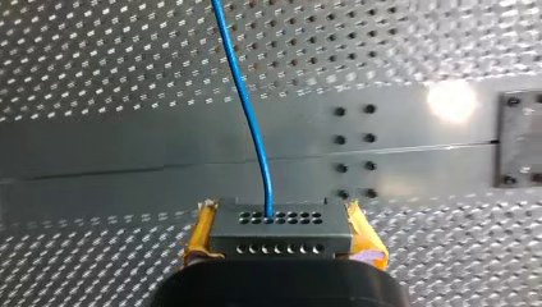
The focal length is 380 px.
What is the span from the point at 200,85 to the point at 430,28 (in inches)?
9.44

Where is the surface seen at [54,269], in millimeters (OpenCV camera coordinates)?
(-263, 126, 465)

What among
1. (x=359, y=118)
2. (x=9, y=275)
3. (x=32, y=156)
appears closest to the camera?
(x=359, y=118)

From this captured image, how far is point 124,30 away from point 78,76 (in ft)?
0.239

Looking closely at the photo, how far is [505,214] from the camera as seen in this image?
412mm

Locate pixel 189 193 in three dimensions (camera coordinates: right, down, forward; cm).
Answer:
(-9.4, 3.3, 43.5)

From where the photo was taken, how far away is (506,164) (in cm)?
39.8

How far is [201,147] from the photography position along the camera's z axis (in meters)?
0.423

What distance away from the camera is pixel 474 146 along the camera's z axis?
0.400 meters

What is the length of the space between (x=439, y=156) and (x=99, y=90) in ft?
1.218

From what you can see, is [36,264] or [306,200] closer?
[306,200]

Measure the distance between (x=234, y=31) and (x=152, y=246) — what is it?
0.259 m

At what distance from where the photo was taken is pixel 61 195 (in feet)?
1.467

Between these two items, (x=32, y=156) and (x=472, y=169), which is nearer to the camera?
(x=472, y=169)

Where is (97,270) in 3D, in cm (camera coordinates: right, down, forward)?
(-20.9, 12.7, 46.1)

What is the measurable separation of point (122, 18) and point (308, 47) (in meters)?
0.197

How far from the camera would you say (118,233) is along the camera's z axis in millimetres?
451

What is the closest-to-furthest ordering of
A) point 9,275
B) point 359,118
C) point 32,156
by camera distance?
1. point 359,118
2. point 32,156
3. point 9,275

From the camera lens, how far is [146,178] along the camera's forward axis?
43.5cm

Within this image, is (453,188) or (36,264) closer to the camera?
(453,188)

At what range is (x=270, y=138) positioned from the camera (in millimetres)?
416

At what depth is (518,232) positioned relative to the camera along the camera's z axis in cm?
41.4

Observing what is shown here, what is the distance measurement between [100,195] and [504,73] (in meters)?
0.450
